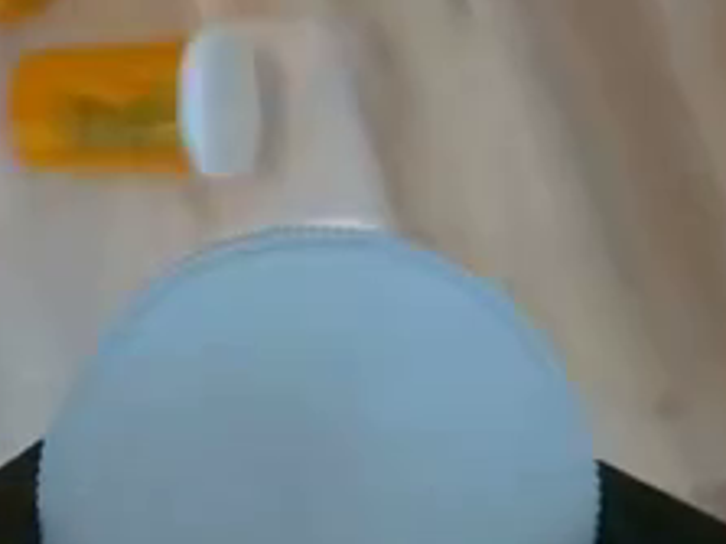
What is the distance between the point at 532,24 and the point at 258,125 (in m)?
0.085

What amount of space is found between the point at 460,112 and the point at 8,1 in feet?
0.489

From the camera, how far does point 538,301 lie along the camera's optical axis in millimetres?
315

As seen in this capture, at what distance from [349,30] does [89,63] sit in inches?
3.14

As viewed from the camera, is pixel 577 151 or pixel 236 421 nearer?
pixel 236 421

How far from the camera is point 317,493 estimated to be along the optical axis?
0.088m

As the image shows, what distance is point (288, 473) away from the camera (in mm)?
88

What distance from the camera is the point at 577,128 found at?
313 mm

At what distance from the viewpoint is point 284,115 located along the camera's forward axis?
331 millimetres

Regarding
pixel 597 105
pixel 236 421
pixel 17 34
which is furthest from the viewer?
pixel 17 34

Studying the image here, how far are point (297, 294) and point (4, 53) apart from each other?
298mm

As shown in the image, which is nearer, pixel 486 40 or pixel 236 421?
pixel 236 421

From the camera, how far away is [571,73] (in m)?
0.314

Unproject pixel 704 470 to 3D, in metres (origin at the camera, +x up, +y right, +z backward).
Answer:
(-0.055, 0.093, -0.307)

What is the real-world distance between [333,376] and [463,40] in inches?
9.66

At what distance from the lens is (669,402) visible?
30.8cm

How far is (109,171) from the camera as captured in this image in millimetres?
343

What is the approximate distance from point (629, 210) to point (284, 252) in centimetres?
23.7

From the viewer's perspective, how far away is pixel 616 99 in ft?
1.021

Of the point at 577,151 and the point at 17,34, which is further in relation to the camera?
the point at 17,34

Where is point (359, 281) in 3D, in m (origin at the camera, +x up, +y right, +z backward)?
(-0.001, -0.001, -0.088)

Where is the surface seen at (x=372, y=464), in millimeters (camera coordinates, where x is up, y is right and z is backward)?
(-16, 1, -88)

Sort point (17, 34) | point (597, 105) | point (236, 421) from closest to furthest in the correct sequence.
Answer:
1. point (236, 421)
2. point (597, 105)
3. point (17, 34)
